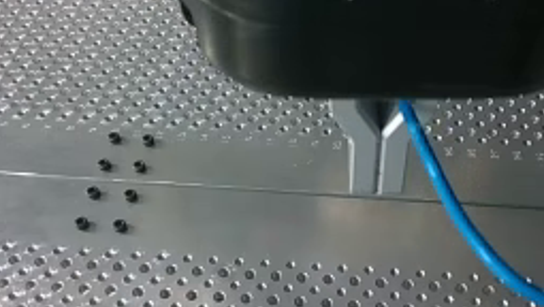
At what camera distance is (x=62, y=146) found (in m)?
0.588

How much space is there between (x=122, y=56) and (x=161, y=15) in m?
0.070

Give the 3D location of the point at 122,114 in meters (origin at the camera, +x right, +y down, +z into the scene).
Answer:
(-0.136, -0.036, 0.611)

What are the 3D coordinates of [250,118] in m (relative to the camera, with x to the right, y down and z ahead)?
(-0.019, -0.032, 0.600)

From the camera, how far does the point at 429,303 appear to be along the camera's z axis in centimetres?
47.2

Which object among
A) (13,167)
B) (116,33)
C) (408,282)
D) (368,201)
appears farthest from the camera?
(116,33)

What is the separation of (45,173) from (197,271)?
0.166 meters

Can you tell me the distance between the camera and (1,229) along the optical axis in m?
0.536

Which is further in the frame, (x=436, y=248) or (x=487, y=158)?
(x=487, y=158)

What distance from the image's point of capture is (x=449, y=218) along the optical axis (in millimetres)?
518

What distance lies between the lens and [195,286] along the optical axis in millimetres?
492

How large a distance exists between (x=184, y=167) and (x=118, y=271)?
10.7 cm

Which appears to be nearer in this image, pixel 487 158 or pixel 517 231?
pixel 517 231

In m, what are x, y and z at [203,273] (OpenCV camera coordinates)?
(-0.051, 0.091, 0.499)

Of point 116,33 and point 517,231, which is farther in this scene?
point 116,33

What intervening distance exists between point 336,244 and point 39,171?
0.855 feet

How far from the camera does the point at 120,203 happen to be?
545mm

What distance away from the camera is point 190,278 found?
19.58 inches

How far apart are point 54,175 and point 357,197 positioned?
256 mm

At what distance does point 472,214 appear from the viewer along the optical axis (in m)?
0.521

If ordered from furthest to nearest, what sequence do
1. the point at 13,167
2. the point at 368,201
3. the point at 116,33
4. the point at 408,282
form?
the point at 116,33 → the point at 13,167 → the point at 368,201 → the point at 408,282

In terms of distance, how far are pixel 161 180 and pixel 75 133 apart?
9.8 centimetres

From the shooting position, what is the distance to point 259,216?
1.737 ft
